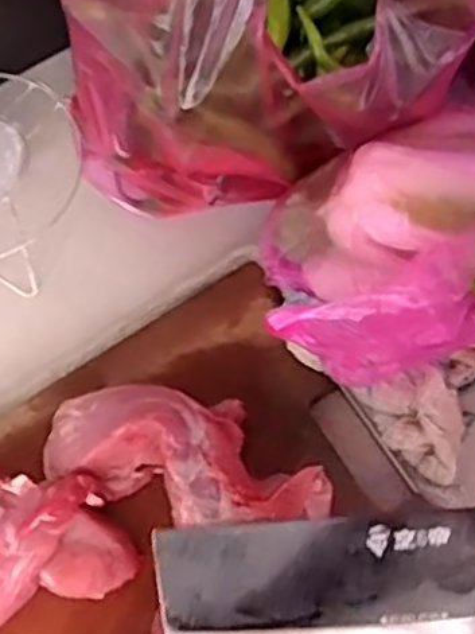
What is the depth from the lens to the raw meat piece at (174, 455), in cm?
51.7
